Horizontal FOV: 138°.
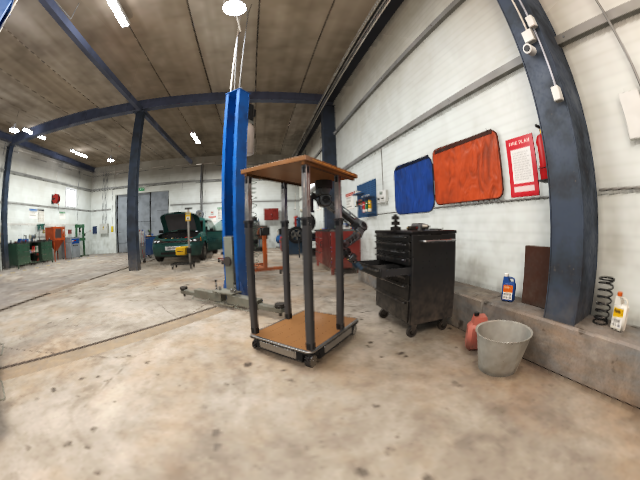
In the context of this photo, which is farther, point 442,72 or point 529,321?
point 442,72

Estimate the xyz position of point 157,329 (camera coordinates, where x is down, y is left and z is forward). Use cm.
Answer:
(85.7, 155.6, 212.4)

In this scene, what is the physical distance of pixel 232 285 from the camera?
10.122 ft

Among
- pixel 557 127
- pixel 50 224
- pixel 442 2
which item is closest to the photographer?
pixel 557 127

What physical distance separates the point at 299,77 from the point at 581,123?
19.884 feet

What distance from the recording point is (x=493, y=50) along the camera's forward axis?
1.641 metres

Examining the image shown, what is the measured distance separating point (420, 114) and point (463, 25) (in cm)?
131.8

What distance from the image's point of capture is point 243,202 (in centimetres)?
316.2

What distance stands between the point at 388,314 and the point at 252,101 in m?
6.221

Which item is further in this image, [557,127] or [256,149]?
[256,149]

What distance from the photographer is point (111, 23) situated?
96.71 inches

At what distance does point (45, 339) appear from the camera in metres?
1.395

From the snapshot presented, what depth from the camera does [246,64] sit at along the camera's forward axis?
487.4 cm

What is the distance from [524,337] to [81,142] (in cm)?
1279.0

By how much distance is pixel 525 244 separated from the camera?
1.696m

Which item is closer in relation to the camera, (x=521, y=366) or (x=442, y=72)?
(x=521, y=366)

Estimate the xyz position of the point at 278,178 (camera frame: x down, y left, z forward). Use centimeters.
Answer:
(-49.3, 33.3, 207.9)

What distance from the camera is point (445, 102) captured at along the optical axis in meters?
2.414

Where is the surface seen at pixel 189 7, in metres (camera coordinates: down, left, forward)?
(-3.796, 2.131, 2.789)

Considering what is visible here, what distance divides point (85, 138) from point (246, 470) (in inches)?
448.17

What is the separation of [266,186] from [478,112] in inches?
448.87

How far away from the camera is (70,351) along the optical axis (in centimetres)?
135.8

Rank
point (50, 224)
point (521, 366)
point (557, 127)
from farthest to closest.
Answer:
point (50, 224) → point (521, 366) → point (557, 127)
